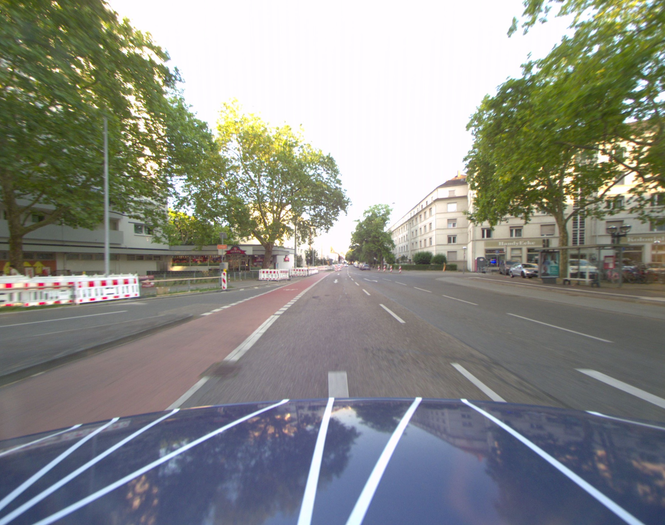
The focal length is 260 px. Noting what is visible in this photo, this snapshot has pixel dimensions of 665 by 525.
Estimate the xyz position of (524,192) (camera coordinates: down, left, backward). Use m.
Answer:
(-5.51, -15.13, -20.57)

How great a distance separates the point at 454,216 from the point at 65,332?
51.9m

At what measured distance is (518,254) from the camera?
36.5 metres

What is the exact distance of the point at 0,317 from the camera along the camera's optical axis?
8.55 m

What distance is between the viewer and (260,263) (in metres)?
39.3

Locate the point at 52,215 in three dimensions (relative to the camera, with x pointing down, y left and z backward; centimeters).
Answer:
(-377, 2267, -2091)

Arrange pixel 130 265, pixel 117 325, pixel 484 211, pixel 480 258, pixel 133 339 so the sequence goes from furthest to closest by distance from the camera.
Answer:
pixel 480 258 → pixel 130 265 → pixel 484 211 → pixel 117 325 → pixel 133 339

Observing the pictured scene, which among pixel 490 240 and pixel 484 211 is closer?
pixel 484 211

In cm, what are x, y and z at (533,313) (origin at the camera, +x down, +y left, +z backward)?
(170, -665, -853)

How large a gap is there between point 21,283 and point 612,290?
29337 mm

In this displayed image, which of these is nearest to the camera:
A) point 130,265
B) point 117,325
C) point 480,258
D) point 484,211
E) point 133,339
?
point 133,339

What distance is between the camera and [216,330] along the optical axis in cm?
661

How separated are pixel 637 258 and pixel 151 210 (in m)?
58.3

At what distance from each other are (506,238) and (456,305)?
34.2m

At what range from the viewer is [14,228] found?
17.8 m

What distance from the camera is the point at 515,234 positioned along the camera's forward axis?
36844mm

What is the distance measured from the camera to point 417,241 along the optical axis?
64.1 metres

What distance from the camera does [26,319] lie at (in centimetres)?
842

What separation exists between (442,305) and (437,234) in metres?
43.1

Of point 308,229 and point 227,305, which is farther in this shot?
point 308,229

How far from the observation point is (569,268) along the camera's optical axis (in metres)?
21.2

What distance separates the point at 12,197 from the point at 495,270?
50106mm

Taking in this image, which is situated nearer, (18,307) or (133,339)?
(133,339)
